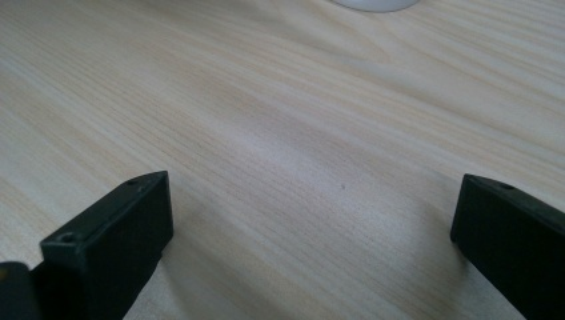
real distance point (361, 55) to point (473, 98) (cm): 5.1
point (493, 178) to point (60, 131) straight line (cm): 17.0
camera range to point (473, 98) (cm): 12.2
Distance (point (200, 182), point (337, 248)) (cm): 5.4
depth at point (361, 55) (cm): 13.3
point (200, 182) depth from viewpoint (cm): 10.7
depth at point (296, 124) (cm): 11.7
